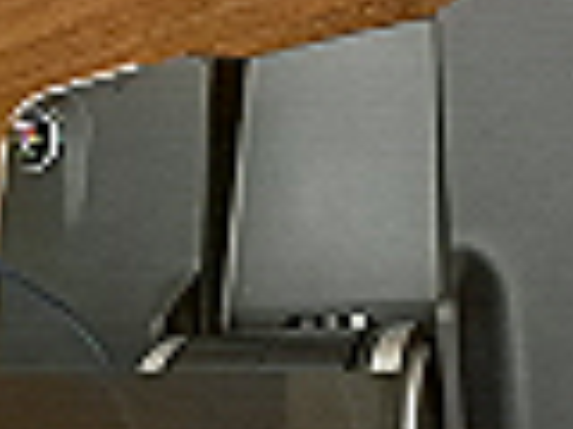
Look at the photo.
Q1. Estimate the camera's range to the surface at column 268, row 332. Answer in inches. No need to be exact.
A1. 19 in.

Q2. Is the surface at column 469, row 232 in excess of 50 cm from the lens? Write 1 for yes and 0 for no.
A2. 0

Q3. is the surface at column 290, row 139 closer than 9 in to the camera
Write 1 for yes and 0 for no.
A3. 0

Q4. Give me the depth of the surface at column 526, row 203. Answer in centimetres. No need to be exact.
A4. 39 cm.

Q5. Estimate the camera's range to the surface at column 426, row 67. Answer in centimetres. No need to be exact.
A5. 49 cm.

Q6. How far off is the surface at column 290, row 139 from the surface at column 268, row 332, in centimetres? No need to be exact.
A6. 15 cm.

